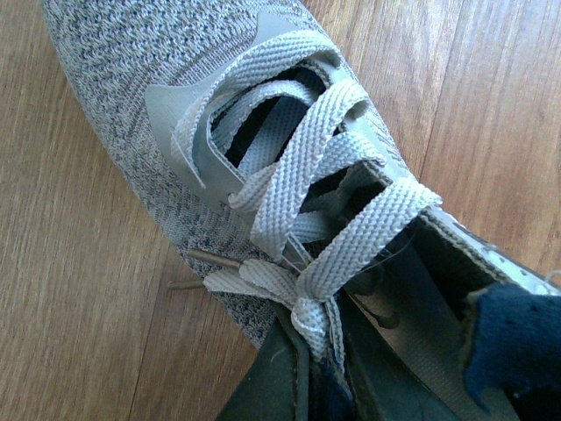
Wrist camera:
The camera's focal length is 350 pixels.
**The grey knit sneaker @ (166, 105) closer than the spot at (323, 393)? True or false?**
False

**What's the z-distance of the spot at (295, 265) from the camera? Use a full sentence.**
The distance from the camera to the spot at (295, 265) is 7.7 cm.

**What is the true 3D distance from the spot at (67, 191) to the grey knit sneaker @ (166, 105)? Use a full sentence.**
The Euclidean distance from the spot at (67, 191) to the grey knit sneaker @ (166, 105) measures 6.5 cm.

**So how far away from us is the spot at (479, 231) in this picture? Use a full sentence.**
The z-distance from the camera to the spot at (479, 231) is 13.4 cm.

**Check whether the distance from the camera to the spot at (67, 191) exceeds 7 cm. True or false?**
True

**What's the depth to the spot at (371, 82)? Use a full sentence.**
The distance between the lens and the spot at (371, 82) is 13.2 cm.

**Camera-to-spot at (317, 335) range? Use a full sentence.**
The distance between the lens and the spot at (317, 335) is 6.7 cm.

